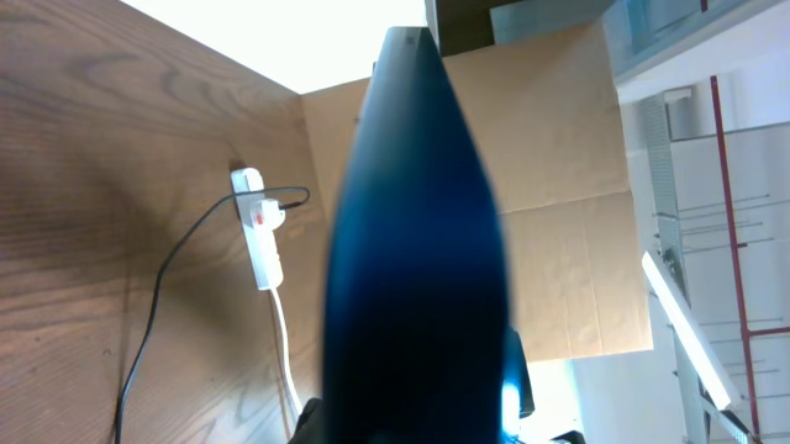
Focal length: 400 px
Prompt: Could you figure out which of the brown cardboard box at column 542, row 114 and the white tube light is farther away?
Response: white tube light

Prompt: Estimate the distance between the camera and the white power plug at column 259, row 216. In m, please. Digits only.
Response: 0.638

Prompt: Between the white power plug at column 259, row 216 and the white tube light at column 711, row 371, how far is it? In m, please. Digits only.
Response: 2.832

